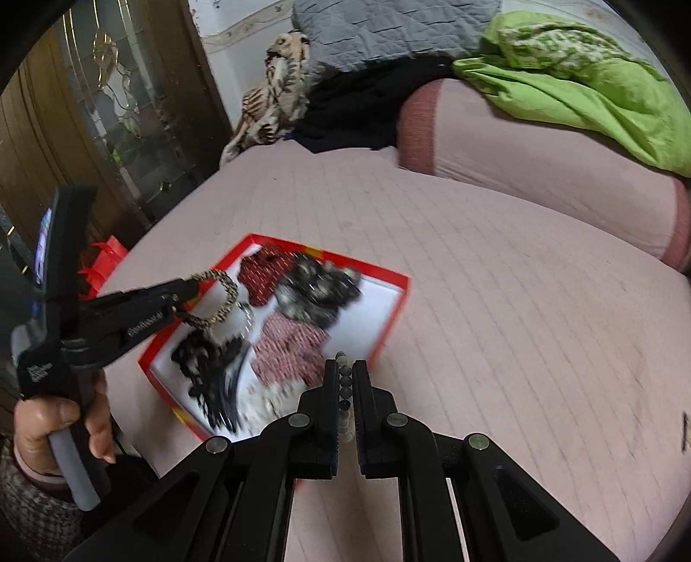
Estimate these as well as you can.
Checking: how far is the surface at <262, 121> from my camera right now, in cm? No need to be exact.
65 centimeters
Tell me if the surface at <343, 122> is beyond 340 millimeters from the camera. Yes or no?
Yes
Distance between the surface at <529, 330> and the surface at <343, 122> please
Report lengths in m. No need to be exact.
0.62 meters
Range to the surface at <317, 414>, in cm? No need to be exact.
8 centimeters
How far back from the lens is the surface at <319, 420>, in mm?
77 millimeters
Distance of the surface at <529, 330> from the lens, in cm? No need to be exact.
25 centimeters
